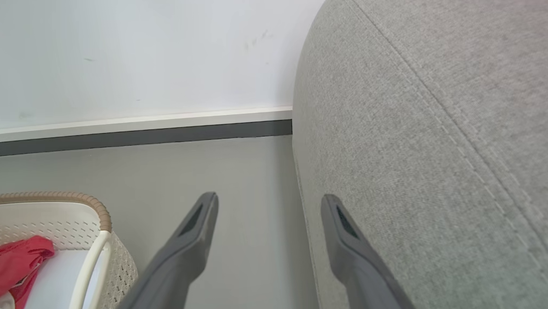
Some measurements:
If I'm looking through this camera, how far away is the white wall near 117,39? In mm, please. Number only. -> 437
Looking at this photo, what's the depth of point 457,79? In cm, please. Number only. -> 12.8
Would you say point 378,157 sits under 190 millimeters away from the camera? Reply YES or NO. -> YES
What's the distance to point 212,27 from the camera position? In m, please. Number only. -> 0.440
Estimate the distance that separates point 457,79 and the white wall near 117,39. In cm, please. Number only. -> 48.6
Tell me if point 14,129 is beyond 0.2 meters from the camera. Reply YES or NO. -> YES
